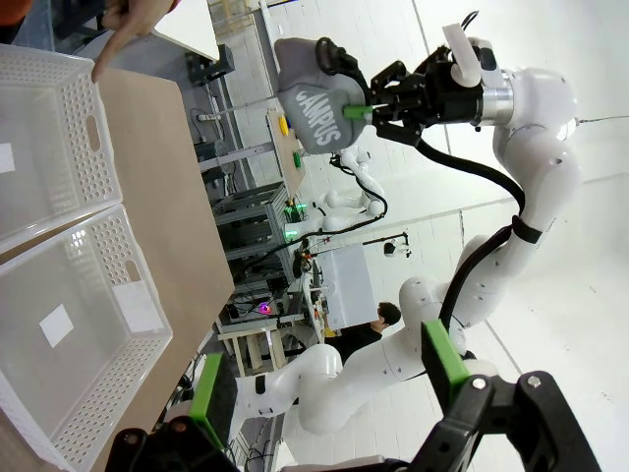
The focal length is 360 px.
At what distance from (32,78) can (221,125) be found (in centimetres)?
346.4

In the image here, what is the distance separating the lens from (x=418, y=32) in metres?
3.29

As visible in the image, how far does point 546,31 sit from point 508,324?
11.857 ft

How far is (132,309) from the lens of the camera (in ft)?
1.59

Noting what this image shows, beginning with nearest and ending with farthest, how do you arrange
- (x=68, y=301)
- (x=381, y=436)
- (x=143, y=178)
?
(x=68, y=301)
(x=143, y=178)
(x=381, y=436)

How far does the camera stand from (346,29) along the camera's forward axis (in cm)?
331.7

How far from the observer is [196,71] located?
9.695 ft

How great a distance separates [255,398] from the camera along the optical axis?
811 millimetres

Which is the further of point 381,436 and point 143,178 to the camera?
point 381,436

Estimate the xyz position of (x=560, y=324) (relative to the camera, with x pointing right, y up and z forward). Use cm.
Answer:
(290.3, -93.4, 331.2)

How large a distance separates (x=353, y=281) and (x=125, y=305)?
284.1 centimetres

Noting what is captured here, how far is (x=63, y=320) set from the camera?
39.4cm

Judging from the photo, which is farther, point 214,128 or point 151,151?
point 214,128

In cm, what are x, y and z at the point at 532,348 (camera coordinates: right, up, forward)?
(241.9, -113.2, 321.4)

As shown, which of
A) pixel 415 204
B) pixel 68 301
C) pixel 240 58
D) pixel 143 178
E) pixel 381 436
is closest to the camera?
pixel 68 301

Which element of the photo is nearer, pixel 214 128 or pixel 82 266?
pixel 82 266

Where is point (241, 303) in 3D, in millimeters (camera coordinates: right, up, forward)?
(-682, -606, 3552)

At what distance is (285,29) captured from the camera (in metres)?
3.34

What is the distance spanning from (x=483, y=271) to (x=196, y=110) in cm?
311.8

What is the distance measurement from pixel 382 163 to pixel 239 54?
2.00m

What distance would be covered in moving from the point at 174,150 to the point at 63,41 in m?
1.35

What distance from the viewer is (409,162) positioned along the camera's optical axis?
3870 mm

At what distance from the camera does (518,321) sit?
366.6 centimetres
